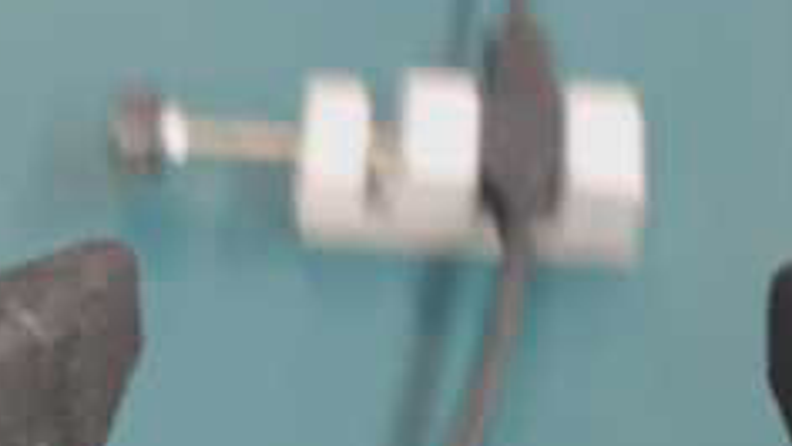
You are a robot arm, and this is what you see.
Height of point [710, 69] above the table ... 0.0 cm
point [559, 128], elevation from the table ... 2.3 cm
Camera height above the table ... 31.3 cm
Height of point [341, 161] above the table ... 2.1 cm
